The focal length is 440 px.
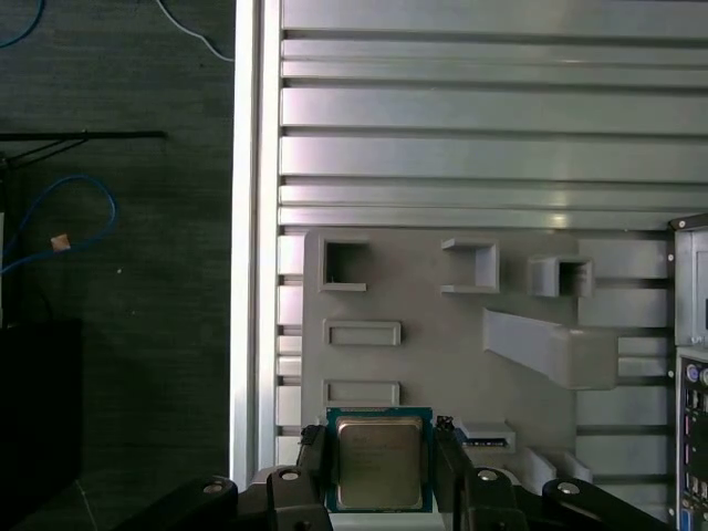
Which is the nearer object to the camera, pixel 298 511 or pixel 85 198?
pixel 298 511

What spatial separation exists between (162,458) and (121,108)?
0.972 m

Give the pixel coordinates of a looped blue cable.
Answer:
(70, 216)

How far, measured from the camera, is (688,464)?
332 mm

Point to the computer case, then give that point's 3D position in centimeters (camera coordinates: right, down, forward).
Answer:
[691, 366], at (25.9, 7.3, 33.0)

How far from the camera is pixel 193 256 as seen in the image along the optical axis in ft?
3.931

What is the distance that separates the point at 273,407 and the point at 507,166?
0.885 ft

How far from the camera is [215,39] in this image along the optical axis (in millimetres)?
1212

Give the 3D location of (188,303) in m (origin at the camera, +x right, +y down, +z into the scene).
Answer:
(-0.447, 0.088, 1.194)

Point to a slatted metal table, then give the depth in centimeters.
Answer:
[443, 111], 35.5 centimeters

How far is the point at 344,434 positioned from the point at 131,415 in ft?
4.067

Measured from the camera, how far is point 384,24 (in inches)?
14.02

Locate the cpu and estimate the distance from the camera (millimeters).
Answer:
(378, 468), 149 millimeters

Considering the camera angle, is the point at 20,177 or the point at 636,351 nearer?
the point at 636,351

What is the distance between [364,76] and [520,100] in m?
0.129

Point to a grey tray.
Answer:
(443,371)

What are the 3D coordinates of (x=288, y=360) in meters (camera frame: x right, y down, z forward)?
(-0.051, 0.071, 0.349)

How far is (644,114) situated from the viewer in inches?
14.10

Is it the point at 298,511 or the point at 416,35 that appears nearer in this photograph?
the point at 298,511

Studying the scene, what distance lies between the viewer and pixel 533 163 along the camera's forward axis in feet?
1.166

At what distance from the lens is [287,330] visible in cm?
35.2

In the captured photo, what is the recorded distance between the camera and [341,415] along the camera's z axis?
15.3 cm
